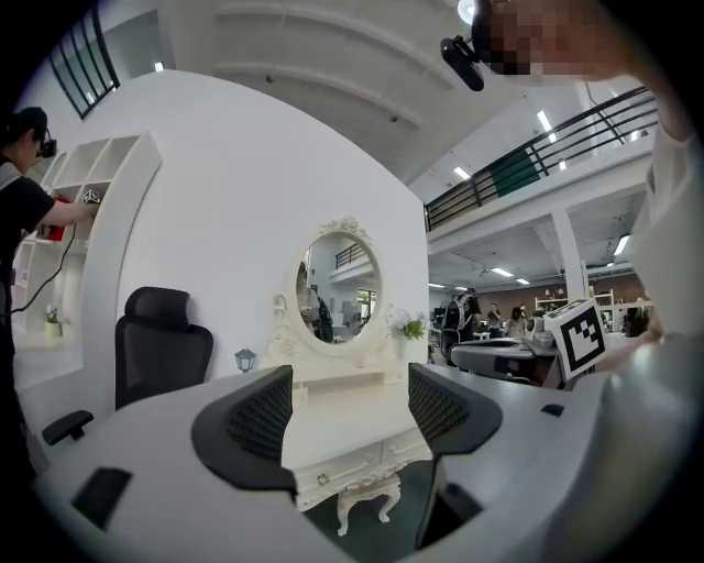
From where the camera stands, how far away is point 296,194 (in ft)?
2.674

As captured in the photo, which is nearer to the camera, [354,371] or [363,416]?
[363,416]

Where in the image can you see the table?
(345, 434)

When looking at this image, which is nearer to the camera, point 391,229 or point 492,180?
point 391,229

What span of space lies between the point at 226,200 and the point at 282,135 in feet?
1.958

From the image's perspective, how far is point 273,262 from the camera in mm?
737

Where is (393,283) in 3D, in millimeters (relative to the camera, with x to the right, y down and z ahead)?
(246, 12, 962)

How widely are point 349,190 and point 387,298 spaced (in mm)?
691

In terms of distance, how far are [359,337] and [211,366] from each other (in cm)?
73.4

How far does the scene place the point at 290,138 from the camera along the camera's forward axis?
0.865 metres

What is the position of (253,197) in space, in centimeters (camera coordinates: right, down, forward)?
(-51.4, -44.1, 74.5)

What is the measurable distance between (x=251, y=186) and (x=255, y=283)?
0.532 metres

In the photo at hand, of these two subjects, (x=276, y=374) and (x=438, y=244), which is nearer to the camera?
(x=276, y=374)

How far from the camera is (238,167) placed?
733 millimetres

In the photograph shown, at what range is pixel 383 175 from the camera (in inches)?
44.30

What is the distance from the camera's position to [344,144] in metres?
1.034

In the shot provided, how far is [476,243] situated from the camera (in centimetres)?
257.3

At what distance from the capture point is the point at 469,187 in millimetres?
2574
